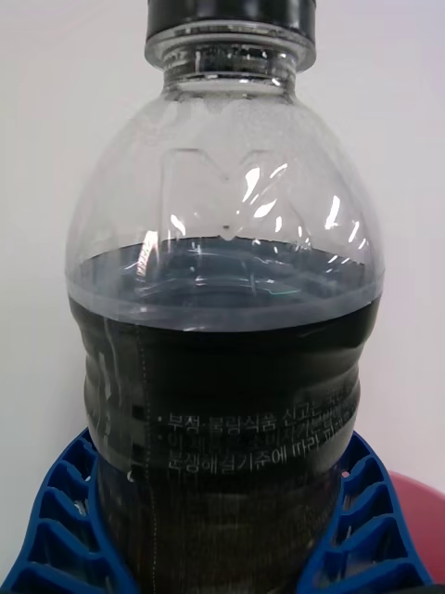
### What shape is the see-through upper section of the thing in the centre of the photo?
It is a rounded dome that narrows towards the top.

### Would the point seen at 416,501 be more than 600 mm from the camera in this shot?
no

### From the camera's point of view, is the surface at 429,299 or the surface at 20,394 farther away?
In terms of distance to the camera, between the surface at 20,394 and the surface at 429,299 the larger belongs to the surface at 429,299.

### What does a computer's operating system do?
It manages the computer's hardware and lets other programs run.

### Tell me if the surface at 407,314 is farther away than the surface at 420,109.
yes

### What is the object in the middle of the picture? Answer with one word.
Bottle

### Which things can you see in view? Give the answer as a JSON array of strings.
["bottle with dark liquid", "blue gripper fingers", "pink object"]

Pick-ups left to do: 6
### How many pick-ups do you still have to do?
There are 6 pick-ups left to do.

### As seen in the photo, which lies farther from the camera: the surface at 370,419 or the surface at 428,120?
Between the surface at 370,419 and the surface at 428,120, the object deeper in the scene is the surface at 370,419.

